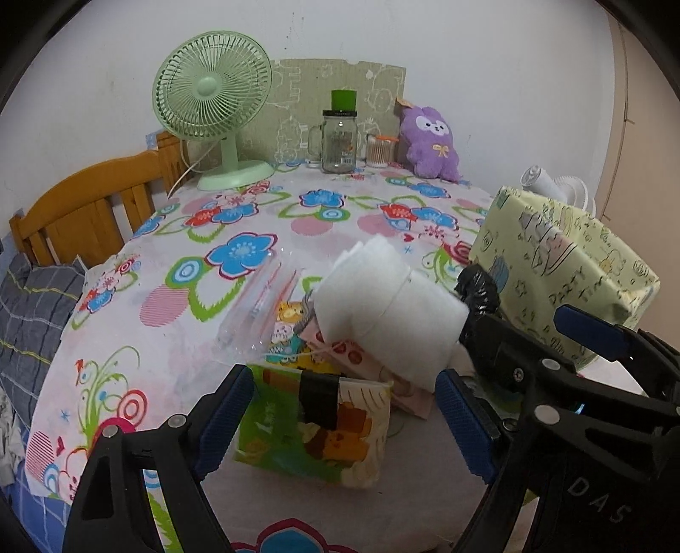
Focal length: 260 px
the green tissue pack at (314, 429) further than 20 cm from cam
no
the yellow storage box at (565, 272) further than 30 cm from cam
no
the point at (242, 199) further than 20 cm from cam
yes
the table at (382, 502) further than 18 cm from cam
no
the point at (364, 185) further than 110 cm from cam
no
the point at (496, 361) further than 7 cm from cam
yes
